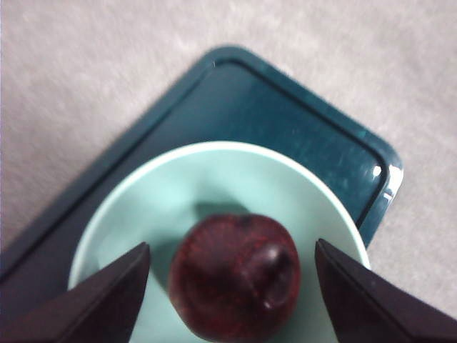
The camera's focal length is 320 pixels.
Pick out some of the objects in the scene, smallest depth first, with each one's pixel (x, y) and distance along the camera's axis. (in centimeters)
1. dark red plum: [233, 279]; 13.0 cm
2. light green bowl: [157, 204]; 16.2 cm
3. dark teal tray: [233, 93]; 23.1 cm

